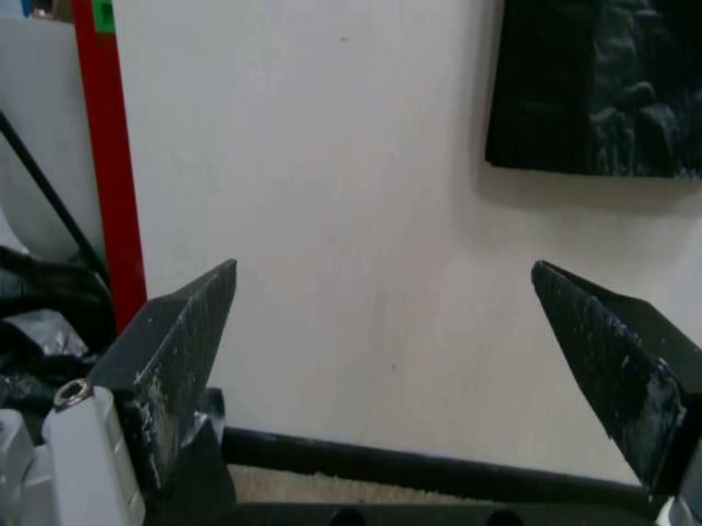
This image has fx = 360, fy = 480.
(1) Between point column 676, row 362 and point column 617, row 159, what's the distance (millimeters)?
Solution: My estimate is 388 millimeters.
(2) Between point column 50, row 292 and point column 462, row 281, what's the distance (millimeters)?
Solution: My estimate is 810 millimeters.
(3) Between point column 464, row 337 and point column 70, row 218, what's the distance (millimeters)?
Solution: My estimate is 809 millimeters.
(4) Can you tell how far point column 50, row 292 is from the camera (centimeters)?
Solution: 72.5 centimeters, roughly.
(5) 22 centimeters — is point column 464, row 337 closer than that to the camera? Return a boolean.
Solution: false
